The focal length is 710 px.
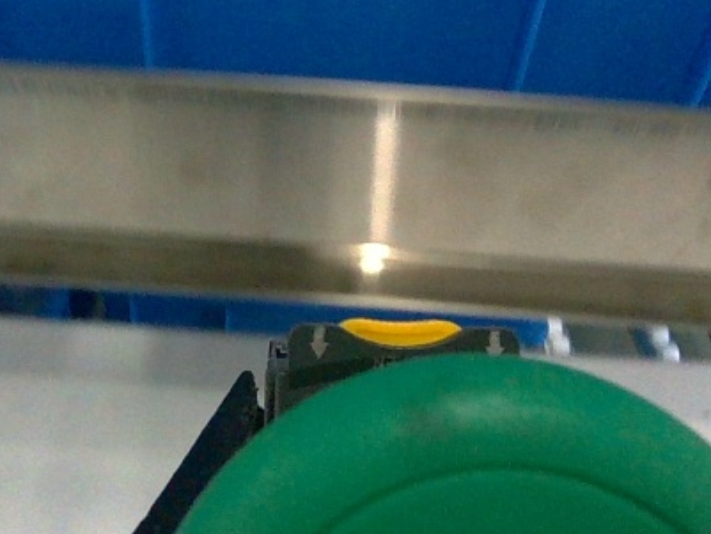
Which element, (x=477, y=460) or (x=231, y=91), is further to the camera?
(x=231, y=91)

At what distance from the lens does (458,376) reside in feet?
0.239

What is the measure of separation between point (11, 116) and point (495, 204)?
7.09 inches

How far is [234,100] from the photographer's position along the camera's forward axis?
24.1 cm

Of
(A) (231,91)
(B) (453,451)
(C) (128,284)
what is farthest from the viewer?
(C) (128,284)

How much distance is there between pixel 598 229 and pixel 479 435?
0.760 ft

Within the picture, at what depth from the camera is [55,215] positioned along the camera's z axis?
27.3 centimetres

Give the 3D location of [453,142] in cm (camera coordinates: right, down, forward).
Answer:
(3.4, -4.4, 25.4)

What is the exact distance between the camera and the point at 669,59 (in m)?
0.267

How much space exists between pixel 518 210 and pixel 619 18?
0.077m

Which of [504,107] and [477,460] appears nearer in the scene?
[477,460]

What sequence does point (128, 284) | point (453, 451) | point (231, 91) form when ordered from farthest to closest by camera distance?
point (128, 284) → point (231, 91) → point (453, 451)

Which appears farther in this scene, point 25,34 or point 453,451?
point 25,34

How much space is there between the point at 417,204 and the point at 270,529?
0.215m

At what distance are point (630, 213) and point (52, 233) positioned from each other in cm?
22.6

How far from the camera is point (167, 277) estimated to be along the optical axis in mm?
295

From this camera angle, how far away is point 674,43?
0.264m

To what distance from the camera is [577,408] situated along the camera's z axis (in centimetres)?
7.1

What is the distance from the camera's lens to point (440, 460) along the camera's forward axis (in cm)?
6.7

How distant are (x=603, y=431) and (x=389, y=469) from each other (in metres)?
0.021

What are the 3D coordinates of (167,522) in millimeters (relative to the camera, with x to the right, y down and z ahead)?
(-20, 26, 74)

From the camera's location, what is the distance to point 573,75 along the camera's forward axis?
0.268 metres

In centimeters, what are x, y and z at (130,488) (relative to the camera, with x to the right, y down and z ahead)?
(-10.4, 10.2, 32.7)
